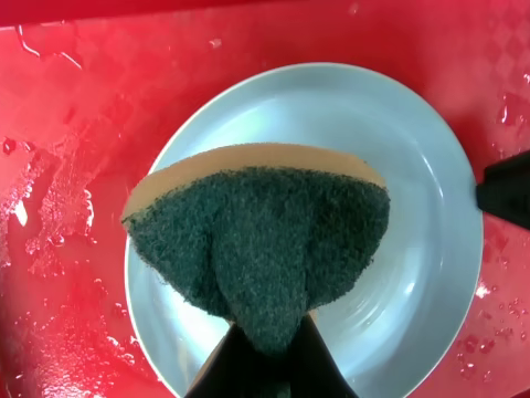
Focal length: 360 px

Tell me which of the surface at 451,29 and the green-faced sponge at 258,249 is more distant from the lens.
the surface at 451,29

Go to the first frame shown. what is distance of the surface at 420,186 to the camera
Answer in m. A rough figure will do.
approximately 0.20m

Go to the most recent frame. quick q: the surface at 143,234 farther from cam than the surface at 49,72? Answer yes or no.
no

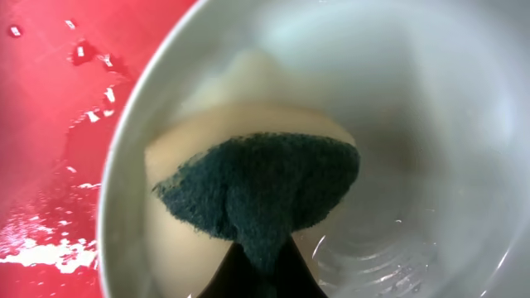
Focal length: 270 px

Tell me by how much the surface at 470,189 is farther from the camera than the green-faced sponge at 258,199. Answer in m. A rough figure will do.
approximately 0.04m

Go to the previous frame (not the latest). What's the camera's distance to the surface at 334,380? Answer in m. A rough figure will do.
approximately 0.06m

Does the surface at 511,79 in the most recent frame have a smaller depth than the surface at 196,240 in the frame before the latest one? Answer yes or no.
no

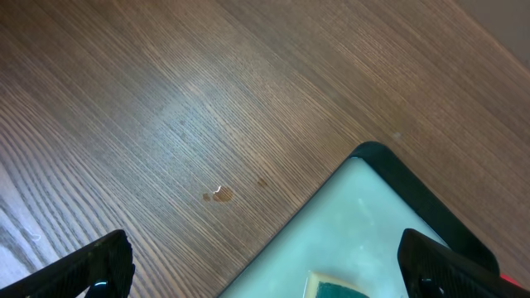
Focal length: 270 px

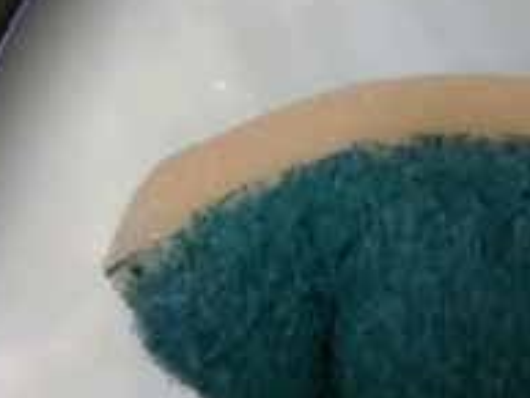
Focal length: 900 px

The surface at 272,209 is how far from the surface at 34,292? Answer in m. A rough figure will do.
approximately 0.13m

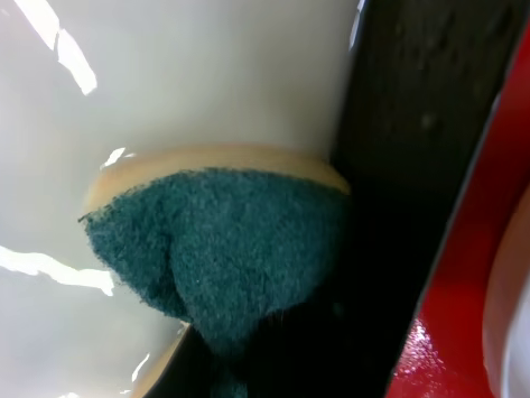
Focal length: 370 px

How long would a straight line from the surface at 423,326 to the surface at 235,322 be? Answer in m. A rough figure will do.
approximately 0.07m

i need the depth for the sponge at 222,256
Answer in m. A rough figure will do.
approximately 0.08m

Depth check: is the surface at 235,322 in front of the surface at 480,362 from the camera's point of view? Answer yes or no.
yes

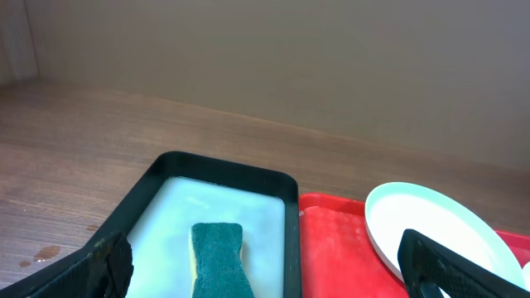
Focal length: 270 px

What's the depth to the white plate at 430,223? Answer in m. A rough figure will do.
approximately 0.38m

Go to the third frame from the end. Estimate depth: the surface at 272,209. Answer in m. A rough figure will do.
approximately 0.07m

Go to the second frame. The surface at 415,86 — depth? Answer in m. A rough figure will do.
approximately 0.10m

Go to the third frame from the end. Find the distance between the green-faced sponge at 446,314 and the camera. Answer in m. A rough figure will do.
approximately 0.07m

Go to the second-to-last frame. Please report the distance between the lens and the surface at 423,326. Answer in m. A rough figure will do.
approximately 0.12m

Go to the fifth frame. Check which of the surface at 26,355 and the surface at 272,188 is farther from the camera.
the surface at 26,355

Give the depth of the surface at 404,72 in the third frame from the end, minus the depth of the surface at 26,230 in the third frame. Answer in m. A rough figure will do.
-0.05m

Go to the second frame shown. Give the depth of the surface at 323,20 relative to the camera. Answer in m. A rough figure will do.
approximately 0.08m

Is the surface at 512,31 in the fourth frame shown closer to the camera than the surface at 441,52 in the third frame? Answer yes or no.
yes

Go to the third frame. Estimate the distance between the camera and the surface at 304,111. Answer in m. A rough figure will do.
approximately 0.31m

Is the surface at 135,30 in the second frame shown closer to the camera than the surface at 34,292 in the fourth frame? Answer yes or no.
yes

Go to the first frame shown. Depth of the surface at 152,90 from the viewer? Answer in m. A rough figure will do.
approximately 0.16m

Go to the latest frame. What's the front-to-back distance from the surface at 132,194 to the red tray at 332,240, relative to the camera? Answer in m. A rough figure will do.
approximately 0.05m

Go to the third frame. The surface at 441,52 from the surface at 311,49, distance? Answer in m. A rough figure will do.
approximately 0.18m

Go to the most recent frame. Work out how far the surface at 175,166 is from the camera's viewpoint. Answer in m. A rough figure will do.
approximately 0.37m

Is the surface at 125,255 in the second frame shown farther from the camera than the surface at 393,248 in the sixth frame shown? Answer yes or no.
no

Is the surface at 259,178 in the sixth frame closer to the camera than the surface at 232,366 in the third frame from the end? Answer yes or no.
no

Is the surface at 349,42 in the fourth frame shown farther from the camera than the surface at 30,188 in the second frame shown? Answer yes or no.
yes

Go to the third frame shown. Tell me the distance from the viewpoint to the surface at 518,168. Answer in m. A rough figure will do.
approximately 0.33m

